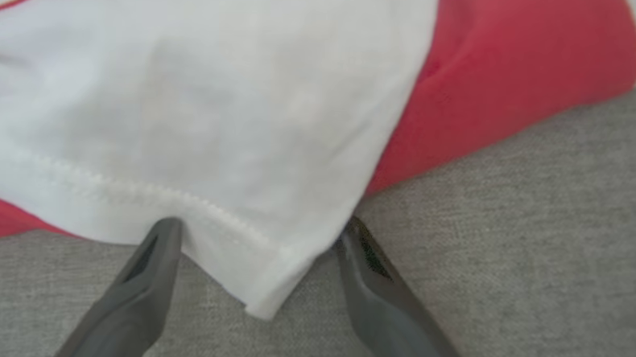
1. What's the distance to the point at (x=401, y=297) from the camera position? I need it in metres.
0.082 metres or so.
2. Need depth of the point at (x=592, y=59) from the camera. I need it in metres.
Somewhere near 0.090 metres.
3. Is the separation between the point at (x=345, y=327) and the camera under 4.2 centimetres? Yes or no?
No.
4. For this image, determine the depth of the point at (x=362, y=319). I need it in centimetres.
It's roughly 8.6 centimetres from the lens.
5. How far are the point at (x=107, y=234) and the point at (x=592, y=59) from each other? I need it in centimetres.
approx 12.0 centimetres
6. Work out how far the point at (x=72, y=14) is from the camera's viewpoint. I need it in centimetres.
The point at (x=72, y=14) sits about 9.3 centimetres away.
